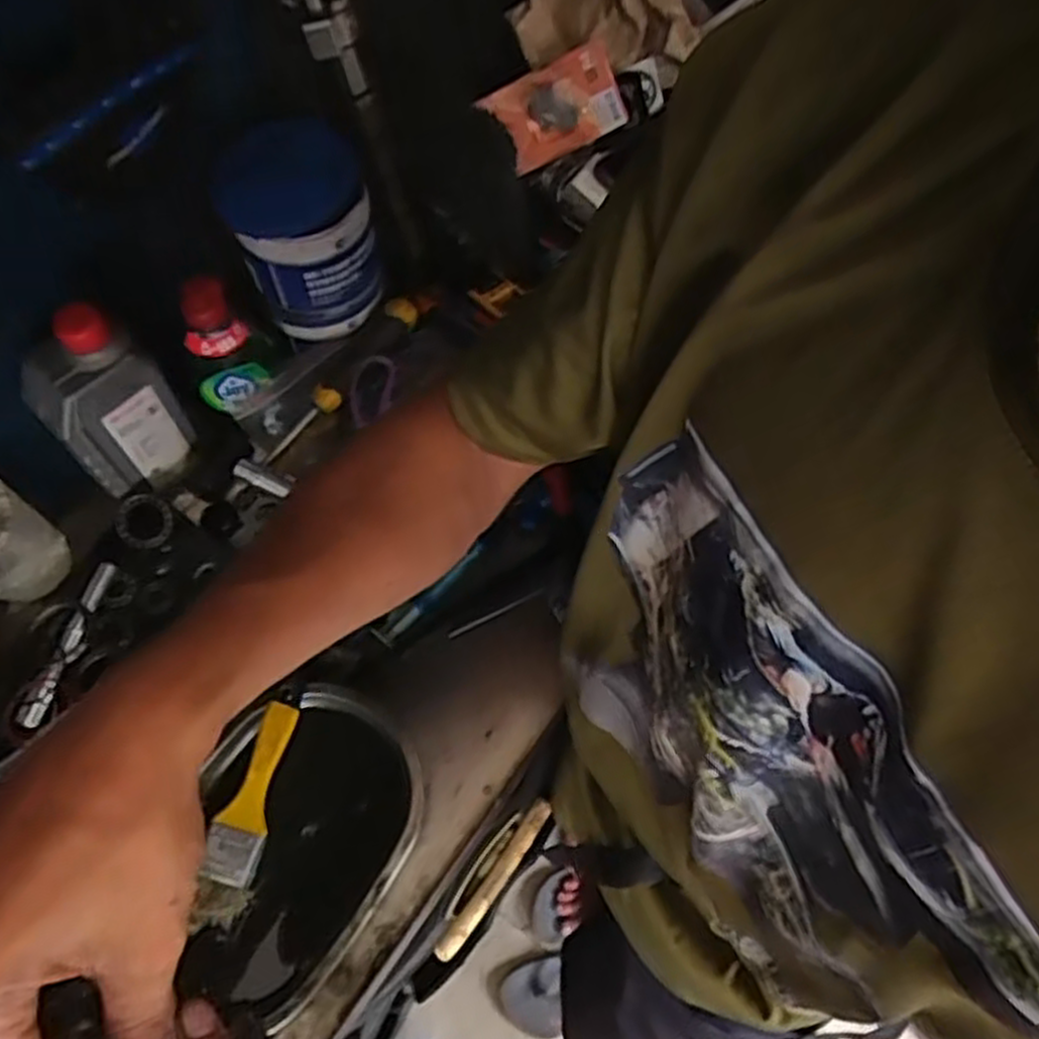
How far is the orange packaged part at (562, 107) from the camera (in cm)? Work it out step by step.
Opposite edges: (478, 108), (602, 42)
True size parallel to the image plane ~ 12.7 cm
Size in pixels = sqrt((602 - 478)**2 + (108 - 42)**2) = 140 px
Focal length ~ 800 px
Distance from the camera = focal length * true size / size in pixels = 800 * 12.7 / 140 = 72.6 cm
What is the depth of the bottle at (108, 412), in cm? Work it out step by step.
Opposite edges: (53, 317), (185, 466)
True size parallel to the image plane ~ 14.4 cm
Size in pixels = sqrt((185 - 53)**2 + (466 - 317)**2) = 199 px
Distance from the camera = focal length * true size / size in pixels = 800 * 14.4 / 199 = 57.9 cm
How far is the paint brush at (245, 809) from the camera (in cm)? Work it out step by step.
Opposite edges: (273, 700), (213, 925)
True size parallel to the image plane ~ 15.6 cm
Size in pixels = sqrt((273 - 213)**2 + (925 - 700)**2) = 233 px
Distance from the camera = focal length * true size / size in pixels = 800 * 15.6 / 233 = 53.6 cm
